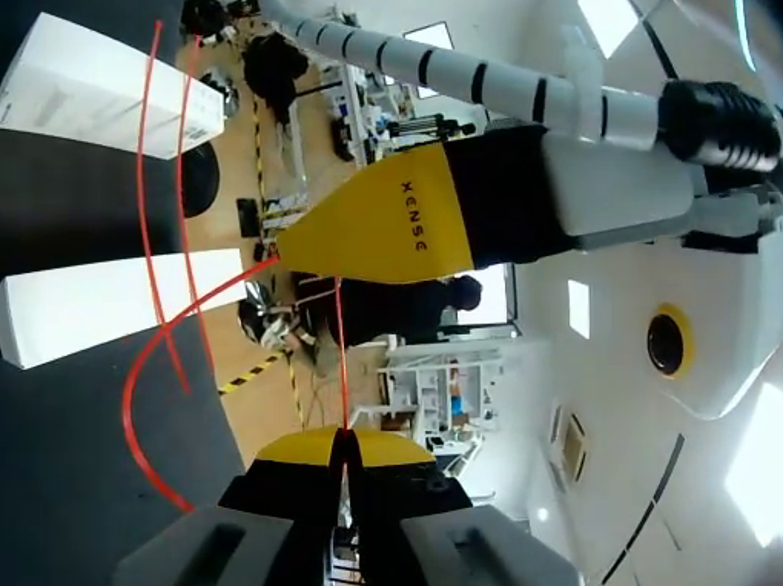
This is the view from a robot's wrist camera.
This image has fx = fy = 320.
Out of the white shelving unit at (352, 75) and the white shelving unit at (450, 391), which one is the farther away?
white shelving unit at (450, 391)

